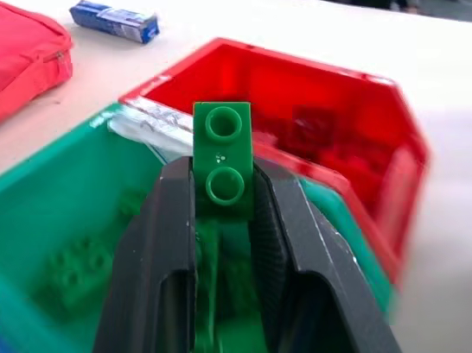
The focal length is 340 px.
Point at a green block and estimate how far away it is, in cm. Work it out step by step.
Location: (223, 149)
Edges: (223, 103), (223, 221)
Size in the image = 221 - 103 = 118 px
Physical size ≈ 3.1 cm
Distance from the camera = focal length × physical size / size in the image = 340 × 3.1 / 118 = 8.9 cm
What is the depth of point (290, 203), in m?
0.070
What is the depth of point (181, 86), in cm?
25.0
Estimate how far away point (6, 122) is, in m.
0.334
